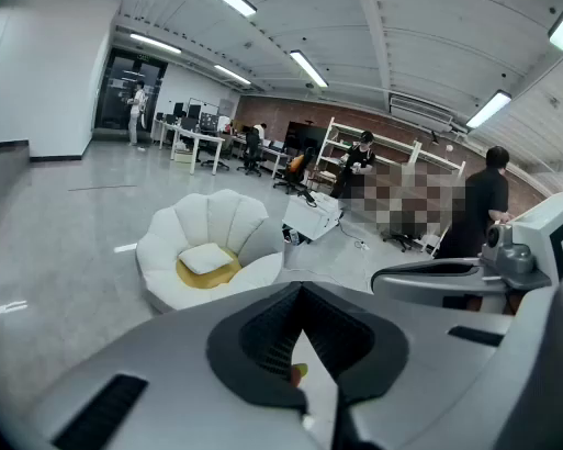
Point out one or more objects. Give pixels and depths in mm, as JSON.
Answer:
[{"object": "pillow", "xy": [203, 257], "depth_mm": 881}]

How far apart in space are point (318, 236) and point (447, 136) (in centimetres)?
373.1

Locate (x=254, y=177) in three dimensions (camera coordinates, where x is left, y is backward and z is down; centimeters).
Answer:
(70.2, -402.2, -118.3)

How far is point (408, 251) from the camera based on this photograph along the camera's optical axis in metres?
2.508

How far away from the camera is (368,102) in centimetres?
314.1

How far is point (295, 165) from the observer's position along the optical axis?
3.316 metres

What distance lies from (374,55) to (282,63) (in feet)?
6.580

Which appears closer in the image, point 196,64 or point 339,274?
point 339,274

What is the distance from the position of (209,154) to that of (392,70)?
481.5 cm

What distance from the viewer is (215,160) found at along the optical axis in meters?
3.099

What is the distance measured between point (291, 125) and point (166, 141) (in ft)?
11.946

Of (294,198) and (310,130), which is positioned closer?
(294,198)

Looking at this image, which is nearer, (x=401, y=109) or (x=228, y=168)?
(x=401, y=109)

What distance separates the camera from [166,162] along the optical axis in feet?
9.778

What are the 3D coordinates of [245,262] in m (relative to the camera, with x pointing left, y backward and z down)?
(0.222, -1.016, 0.234)

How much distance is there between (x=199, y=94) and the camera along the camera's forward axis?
4276 mm

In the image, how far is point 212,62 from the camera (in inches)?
120.98

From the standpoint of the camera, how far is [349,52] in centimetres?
172.0
